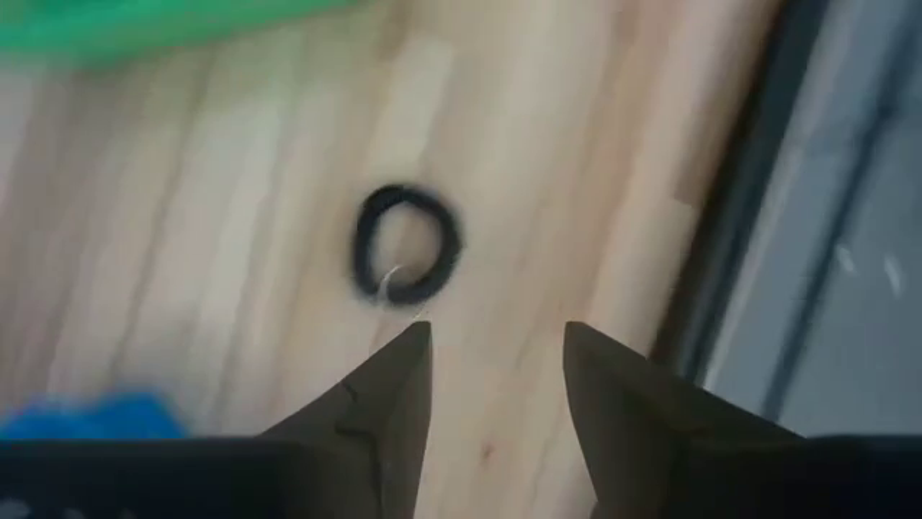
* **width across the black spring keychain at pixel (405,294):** 0.043 metres
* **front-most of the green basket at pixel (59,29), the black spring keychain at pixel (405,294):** the green basket
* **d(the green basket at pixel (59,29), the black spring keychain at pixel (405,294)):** 0.137 metres
